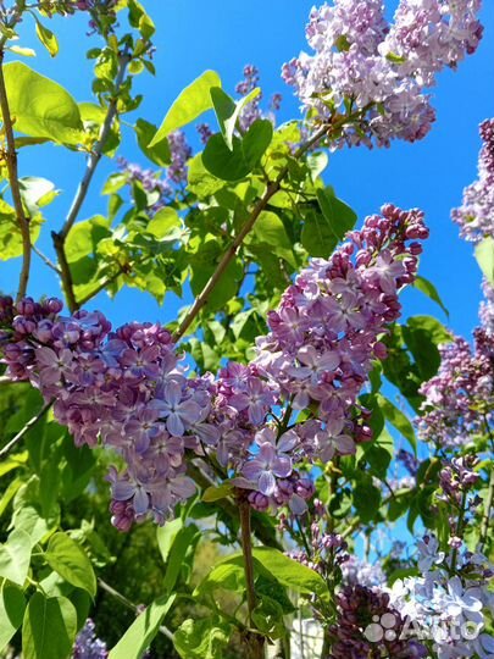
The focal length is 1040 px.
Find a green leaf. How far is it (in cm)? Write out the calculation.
Pixel: (292, 572)
Endpoints: (253, 549), (328, 596)
Apparent size = sqrt((328 - 253)**2 + (596 - 549)**2) = 89 px
Physical size ~ 6.5 cm
Depth = focal length * physical size / apparent size = 1040 * 6.5 / 89 = 76.0 cm
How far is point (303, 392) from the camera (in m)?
0.681
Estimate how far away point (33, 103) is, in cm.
93.3
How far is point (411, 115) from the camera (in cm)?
95.4
